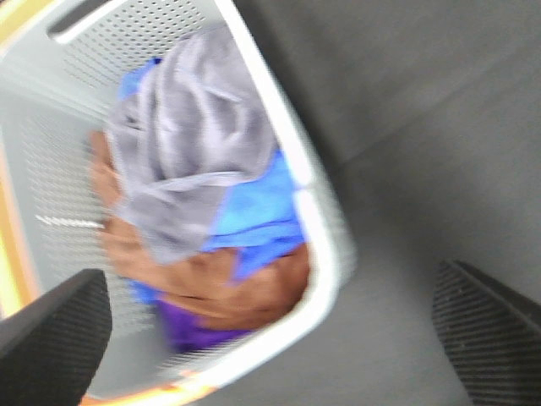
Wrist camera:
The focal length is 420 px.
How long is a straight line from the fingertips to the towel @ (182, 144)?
~13.8 in.

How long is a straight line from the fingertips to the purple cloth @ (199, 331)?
~13.9 in.

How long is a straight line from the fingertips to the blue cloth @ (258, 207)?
~12.1 in.

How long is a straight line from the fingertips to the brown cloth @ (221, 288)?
~12.1 in.

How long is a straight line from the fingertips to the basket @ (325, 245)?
~5.7 in.

